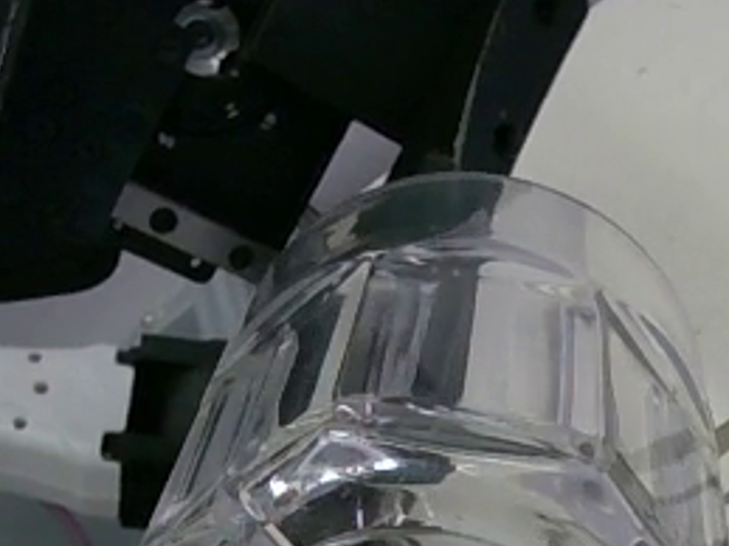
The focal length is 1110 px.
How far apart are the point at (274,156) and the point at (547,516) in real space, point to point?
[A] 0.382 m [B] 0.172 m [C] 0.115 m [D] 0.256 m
B
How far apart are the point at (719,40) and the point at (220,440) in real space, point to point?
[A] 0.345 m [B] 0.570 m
B
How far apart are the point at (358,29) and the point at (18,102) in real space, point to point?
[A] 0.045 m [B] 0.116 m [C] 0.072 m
C
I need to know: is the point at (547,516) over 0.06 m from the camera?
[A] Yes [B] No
A
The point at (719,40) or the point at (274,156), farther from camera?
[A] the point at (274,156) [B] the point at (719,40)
B
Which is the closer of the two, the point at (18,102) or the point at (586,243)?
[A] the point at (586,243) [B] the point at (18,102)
A
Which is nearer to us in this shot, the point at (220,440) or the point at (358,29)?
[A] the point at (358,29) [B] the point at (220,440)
B
